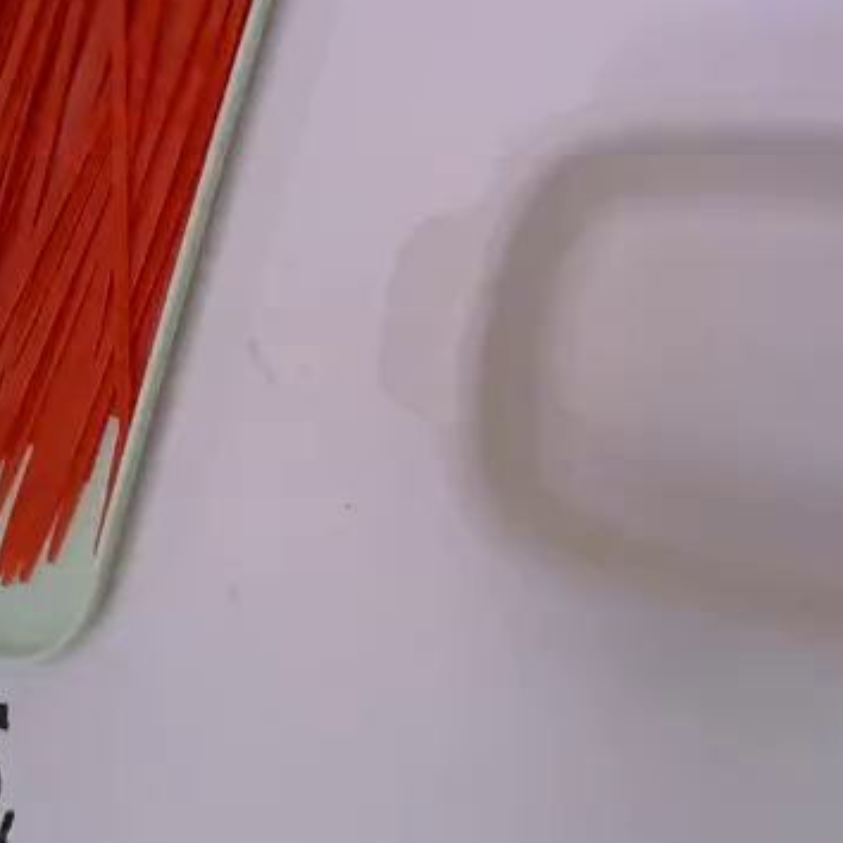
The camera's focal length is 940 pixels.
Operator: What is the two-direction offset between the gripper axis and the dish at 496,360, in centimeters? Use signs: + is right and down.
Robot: +1.7, +4.1
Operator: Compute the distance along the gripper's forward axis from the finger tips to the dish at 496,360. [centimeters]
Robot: 18.9
